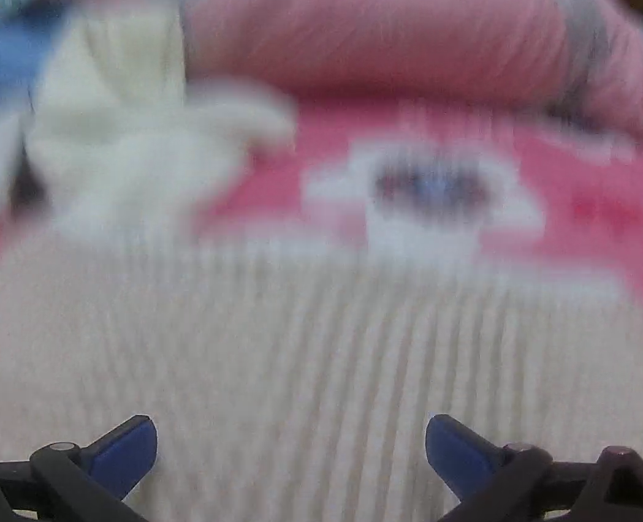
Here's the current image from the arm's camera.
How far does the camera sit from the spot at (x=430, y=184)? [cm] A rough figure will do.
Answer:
43 centimeters
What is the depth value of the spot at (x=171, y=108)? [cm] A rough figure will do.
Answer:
42 centimeters
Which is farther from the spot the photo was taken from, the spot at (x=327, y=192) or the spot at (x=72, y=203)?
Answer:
The spot at (x=327, y=192)
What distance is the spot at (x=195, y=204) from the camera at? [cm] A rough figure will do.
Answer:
38 centimeters
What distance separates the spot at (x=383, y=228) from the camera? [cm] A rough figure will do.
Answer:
37 centimeters
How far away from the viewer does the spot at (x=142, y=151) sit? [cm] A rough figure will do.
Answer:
37 centimeters
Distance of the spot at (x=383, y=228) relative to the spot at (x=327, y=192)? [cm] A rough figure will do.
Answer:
8 centimeters
